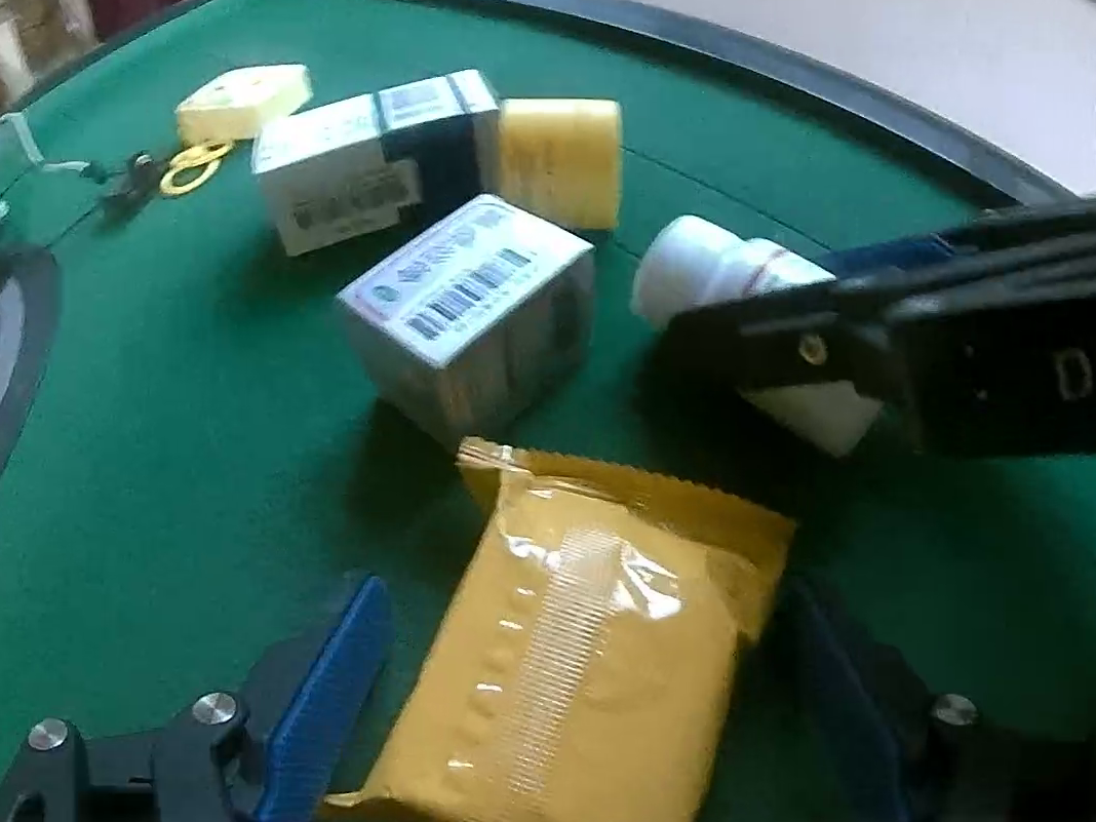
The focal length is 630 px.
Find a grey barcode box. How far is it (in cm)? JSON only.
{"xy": [475, 310], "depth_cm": 12.1}
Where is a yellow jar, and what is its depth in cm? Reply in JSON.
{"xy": [557, 161], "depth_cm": 16.5}
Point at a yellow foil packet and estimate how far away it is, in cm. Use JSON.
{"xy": [588, 649], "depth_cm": 9.1}
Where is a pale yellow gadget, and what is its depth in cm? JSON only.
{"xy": [249, 100], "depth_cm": 23.1}
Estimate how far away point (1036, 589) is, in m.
0.120
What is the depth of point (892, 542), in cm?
12.9
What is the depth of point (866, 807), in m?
0.067
